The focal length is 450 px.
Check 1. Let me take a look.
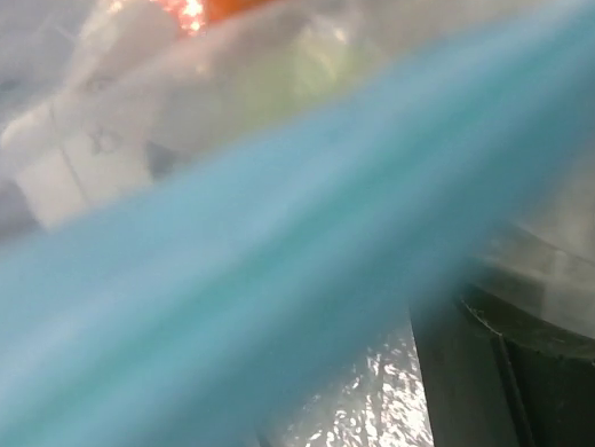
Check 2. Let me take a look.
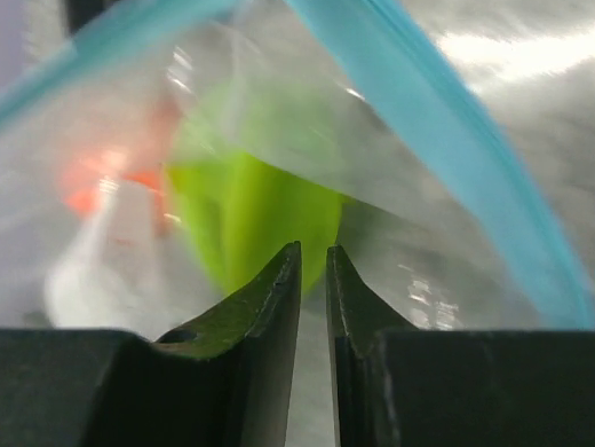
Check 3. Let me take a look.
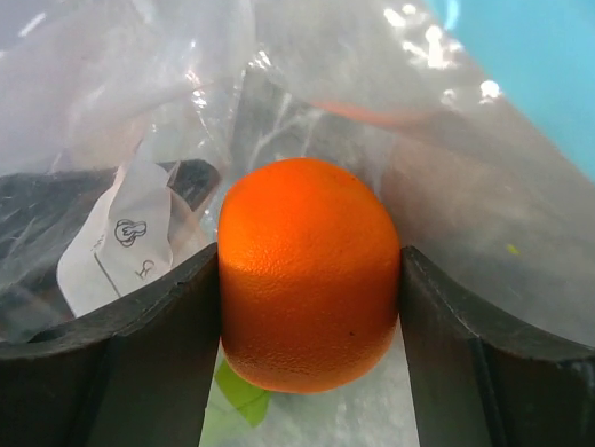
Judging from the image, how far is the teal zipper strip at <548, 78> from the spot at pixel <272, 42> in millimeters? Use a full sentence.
The spot at pixel <272, 42> lies at a distance from the teal zipper strip at <548, 78> of about 118 millimeters.

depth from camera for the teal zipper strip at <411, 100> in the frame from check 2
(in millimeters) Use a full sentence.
The z-distance from the camera to the teal zipper strip at <411, 100> in the frame from check 2 is 149 millimeters.

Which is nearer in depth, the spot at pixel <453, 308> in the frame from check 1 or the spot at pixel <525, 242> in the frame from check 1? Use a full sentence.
Of the spot at pixel <453, 308> in the frame from check 1 and the spot at pixel <525, 242> in the frame from check 1, the camera is closer to the spot at pixel <453, 308> in the frame from check 1.

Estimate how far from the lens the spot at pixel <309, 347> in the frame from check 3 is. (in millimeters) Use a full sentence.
The distance from the camera to the spot at pixel <309, 347> in the frame from check 3 is 123 millimeters.

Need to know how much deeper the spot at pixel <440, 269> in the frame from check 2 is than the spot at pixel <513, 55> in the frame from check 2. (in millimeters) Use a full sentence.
The additional distance from the camera to the spot at pixel <440, 269> in the frame from check 2, beyond the spot at pixel <513, 55> in the frame from check 2, is 29 millimeters.

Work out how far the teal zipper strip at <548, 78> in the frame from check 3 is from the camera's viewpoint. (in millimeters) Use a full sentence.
Looking through the camera, the teal zipper strip at <548, 78> in the frame from check 3 is about 109 millimeters away.

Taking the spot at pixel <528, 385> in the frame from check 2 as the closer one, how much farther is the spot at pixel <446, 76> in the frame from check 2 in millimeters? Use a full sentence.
The depth gap between the spot at pixel <528, 385> in the frame from check 2 and the farther spot at pixel <446, 76> in the frame from check 2 is 109 millimeters.

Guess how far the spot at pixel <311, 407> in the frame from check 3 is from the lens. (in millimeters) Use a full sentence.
The spot at pixel <311, 407> in the frame from check 3 appears at a camera distance of 237 millimeters.

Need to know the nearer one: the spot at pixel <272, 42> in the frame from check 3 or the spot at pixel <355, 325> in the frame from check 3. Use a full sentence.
Of the spot at pixel <355, 325> in the frame from check 3 and the spot at pixel <272, 42> in the frame from check 3, the one nearer the lens is the spot at pixel <355, 325> in the frame from check 3.

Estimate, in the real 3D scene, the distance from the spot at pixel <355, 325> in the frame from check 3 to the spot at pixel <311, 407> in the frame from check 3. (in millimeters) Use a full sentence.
From the spot at pixel <355, 325> in the frame from check 3 to the spot at pixel <311, 407> in the frame from check 3 it is 132 millimeters.

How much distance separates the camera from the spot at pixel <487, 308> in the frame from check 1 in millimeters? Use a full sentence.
The spot at pixel <487, 308> in the frame from check 1 appears at a camera distance of 92 millimeters.

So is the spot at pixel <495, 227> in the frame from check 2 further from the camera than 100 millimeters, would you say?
yes

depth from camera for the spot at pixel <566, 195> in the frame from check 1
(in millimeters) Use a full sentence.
Along the camera's viewing axis, the spot at pixel <566, 195> in the frame from check 1 is 107 millimeters out.

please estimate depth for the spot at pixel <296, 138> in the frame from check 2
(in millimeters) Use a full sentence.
From the look of it, the spot at pixel <296, 138> in the frame from check 2 is 187 millimeters from the camera.

